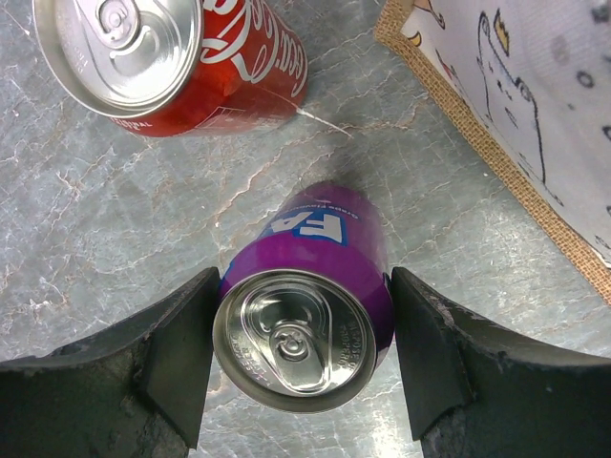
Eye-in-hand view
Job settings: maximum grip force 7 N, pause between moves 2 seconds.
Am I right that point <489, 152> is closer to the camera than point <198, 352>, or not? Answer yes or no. no
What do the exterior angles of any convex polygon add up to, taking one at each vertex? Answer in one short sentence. The exterior angles of a convex polygon add up to 360 degrees.
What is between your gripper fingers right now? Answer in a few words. A purple drink can
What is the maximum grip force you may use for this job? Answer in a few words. 7 N
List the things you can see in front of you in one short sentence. I can see a purple can, a red can, and a pale item with drawn lines and a tan woven edge, all on a grey marbled surface.
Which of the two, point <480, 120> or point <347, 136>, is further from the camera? point <347, 136>
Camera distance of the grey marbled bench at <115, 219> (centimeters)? 25.6cm
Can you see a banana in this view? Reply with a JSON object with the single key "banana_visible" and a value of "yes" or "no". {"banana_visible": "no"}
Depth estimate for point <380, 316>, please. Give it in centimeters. 11.7cm
